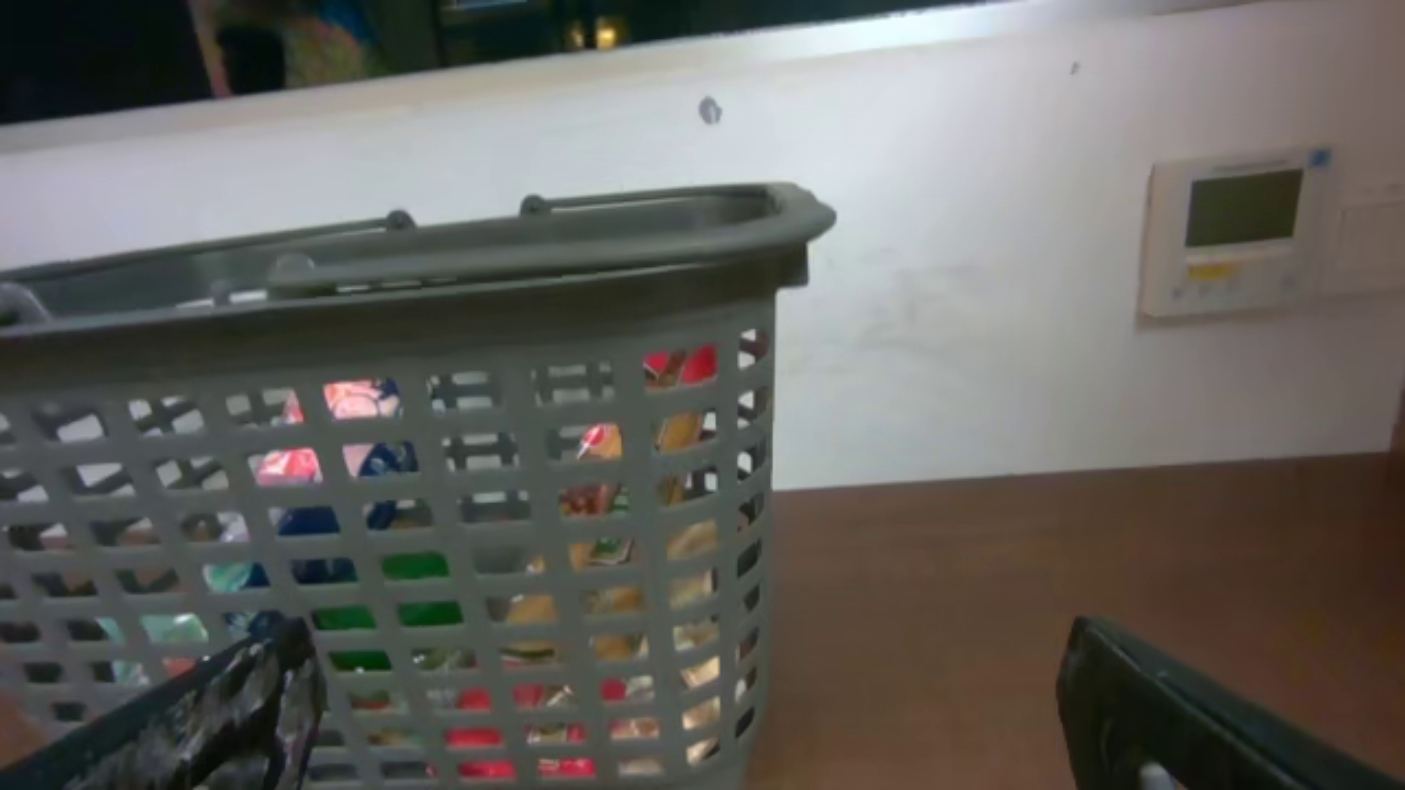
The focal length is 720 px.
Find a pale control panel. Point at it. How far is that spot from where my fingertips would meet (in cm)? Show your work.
Where the fingertips would meet: pixel (694, 654), depth ≈ 9.5 cm
Pale control panel: pixel (1241, 220), depth ≈ 55.4 cm
Ahead = object depth - fingertip depth = 55.4 - 9.5 = 45.9 cm
Right of the fingertips ≈ 42.9 cm
Down from the fingertips ≈ -17.0 cm
Total distance = √(ahead² + right² + down²) = √(45.9² + 42.9² + (-17.0)²) = 65.1 cm
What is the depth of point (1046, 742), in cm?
36.4
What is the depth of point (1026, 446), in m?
0.636
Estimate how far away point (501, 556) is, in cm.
27.3
